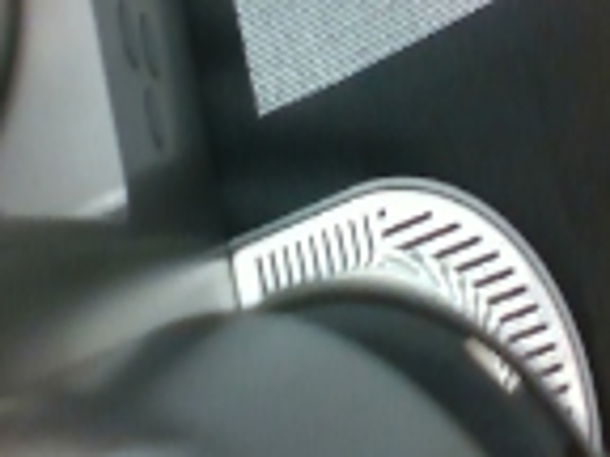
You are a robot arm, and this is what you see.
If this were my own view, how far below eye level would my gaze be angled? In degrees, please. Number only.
81
